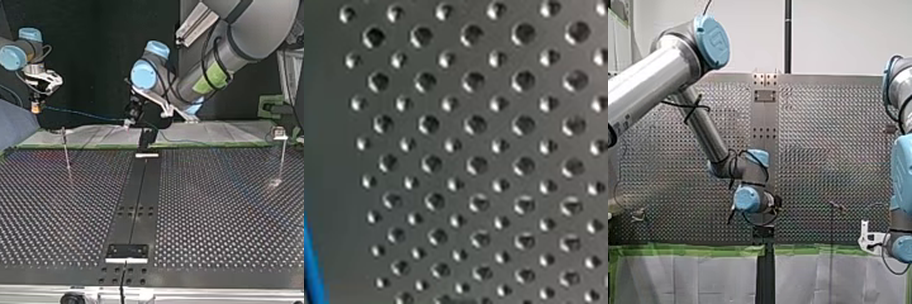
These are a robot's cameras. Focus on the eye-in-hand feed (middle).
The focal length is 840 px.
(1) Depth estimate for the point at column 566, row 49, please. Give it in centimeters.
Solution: 34.5 cm
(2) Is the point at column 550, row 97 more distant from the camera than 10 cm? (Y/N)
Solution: Y
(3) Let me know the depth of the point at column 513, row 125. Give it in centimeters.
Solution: 36.5 cm
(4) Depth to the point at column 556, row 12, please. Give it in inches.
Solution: 13.4 in
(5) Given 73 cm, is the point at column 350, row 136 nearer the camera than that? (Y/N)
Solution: Y
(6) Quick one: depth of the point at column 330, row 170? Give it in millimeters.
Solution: 390 mm
